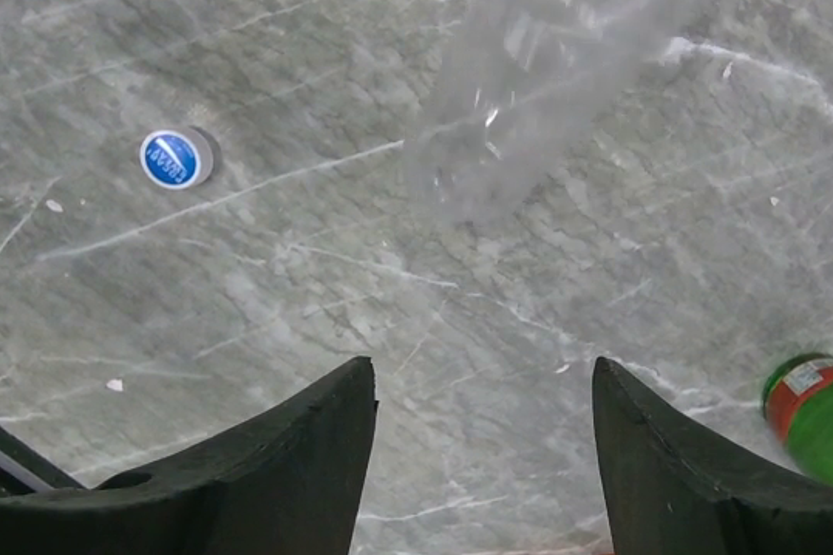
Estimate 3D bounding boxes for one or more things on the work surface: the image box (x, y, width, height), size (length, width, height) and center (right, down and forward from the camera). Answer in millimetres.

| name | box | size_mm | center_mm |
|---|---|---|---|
| blue and white cap | [141, 128, 72, 62] | [31, 27, 15] | [-118, -59, 325] |

